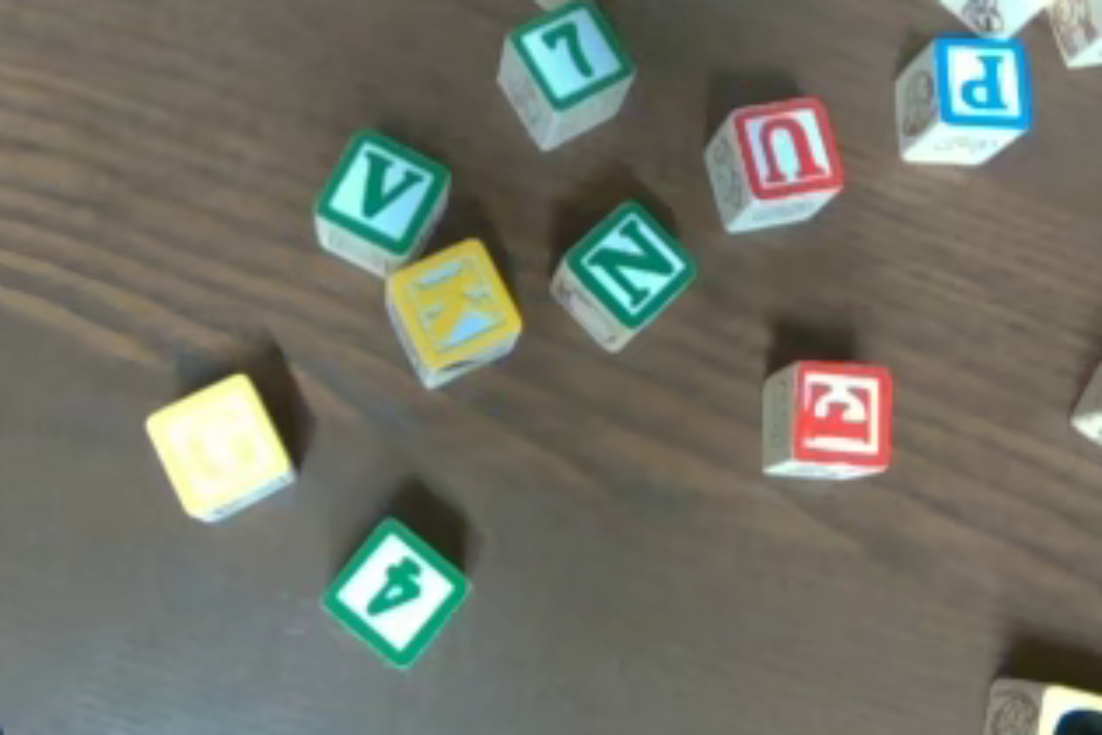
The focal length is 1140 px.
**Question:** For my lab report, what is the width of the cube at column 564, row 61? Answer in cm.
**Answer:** 3.7 cm

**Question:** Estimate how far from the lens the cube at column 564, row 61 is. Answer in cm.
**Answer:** 34.0 cm

